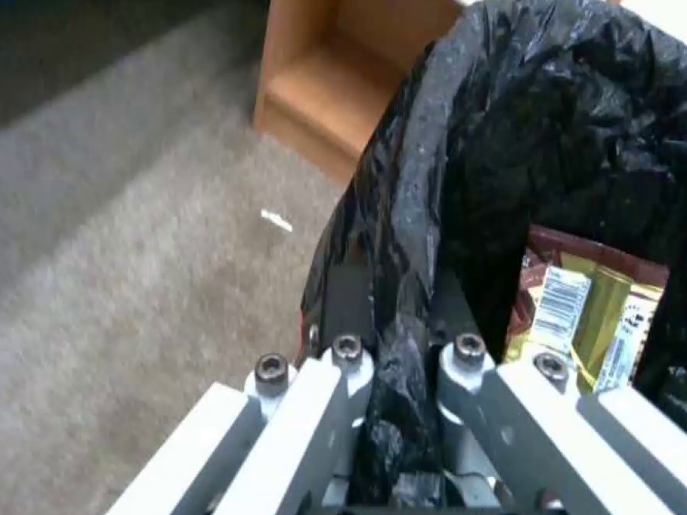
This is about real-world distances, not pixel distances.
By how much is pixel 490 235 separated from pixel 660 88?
0.285ft

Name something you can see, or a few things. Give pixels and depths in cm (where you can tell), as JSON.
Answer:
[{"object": "small white scrap", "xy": [276, 221], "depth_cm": 54.1}, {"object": "trash bin", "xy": [566, 113], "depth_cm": 17.2}, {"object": "yellow-silver wrapper", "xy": [593, 310]}]

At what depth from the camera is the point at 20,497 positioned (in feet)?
0.998

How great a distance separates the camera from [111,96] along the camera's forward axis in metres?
0.572

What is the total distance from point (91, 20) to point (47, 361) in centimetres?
50.1

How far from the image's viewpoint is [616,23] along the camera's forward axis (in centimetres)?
15.4

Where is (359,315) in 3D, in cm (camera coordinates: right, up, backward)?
(0.4, -1.2, -10.4)

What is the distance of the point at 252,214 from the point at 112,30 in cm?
38.8

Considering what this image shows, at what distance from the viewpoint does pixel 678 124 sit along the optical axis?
0.169 meters

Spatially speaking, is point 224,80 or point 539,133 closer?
point 539,133

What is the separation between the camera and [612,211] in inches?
7.65

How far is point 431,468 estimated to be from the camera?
0.282 feet

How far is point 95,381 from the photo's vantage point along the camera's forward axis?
0.364 meters

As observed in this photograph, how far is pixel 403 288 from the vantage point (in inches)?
3.90

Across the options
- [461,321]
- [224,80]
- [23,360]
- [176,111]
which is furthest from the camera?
[224,80]

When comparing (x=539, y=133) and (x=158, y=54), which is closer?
(x=539, y=133)

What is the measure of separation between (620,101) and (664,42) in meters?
0.022

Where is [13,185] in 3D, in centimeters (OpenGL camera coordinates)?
(-38.8, 6.4, -44.6)
